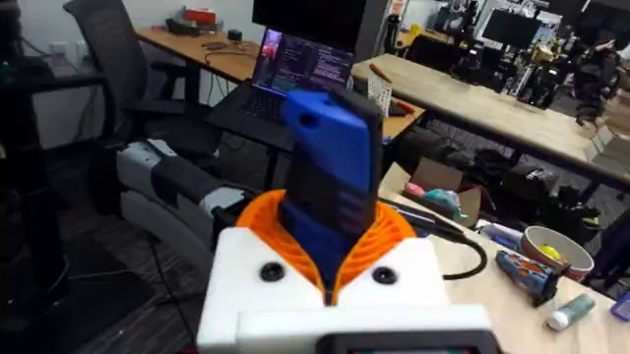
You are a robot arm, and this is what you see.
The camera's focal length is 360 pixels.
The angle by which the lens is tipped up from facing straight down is 62 degrees.
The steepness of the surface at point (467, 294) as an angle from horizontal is 0 degrees.
